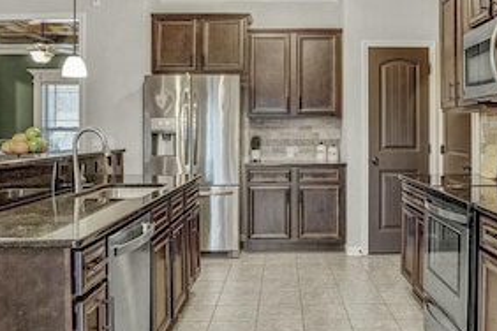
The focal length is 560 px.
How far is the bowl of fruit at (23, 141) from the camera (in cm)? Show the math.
Endpoints: (1, 152), (42, 135)
True span ≈ 26.4 cm
Span in the image = √((42 - 1)² + (152 - 135)²) = 44 px
Distance = focal length · true span / span in the image = 560 · 26.4 / 44 = 336.0 cm
